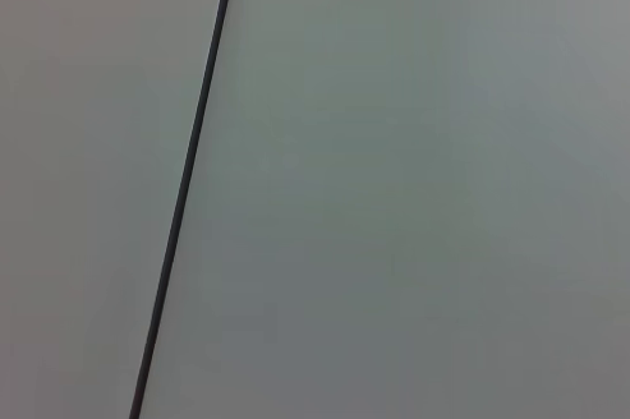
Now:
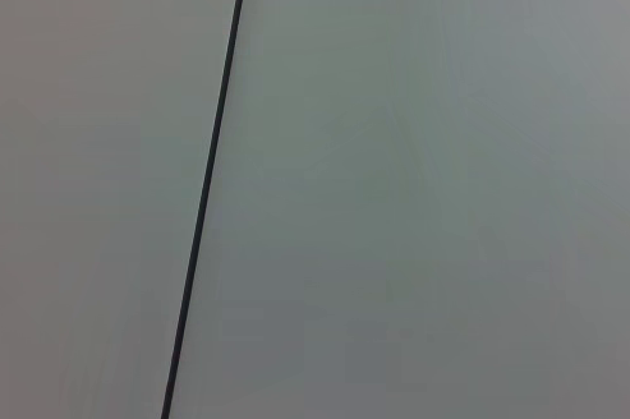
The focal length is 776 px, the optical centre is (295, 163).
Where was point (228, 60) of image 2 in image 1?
out of view
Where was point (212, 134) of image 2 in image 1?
[206, 71]
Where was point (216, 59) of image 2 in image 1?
out of view
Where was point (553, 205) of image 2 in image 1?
[610, 163]
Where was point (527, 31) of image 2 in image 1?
out of view
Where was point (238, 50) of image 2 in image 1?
out of view
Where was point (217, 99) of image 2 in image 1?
[213, 29]
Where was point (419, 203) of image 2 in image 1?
[450, 158]
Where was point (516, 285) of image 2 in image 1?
[565, 257]
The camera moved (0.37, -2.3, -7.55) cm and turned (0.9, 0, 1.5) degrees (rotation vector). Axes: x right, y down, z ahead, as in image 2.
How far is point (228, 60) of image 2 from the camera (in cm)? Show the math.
In image 1: out of view, so can't triangulate
Estimated depth ≈ 50.2 cm
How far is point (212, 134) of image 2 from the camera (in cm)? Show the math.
In image 1: (206, 71)
Lens distortion: small
Without the rotation = (206, 71) rotated by (-0.9, 0, -1.5) degrees = (204, 86)
Disparity in y = 86 - 134 = -48 px
Pixels from centre = 86 - 163 = -77 px
Depth = (focal length · move down - pixels from centre · move ahead) / disparity = (776 · (-2.3) - (-77) · (-7.55)) / (-48) = (-1784.8 - 581.35) / (-48) = -2366.15 / (-48) = 49.3 cm
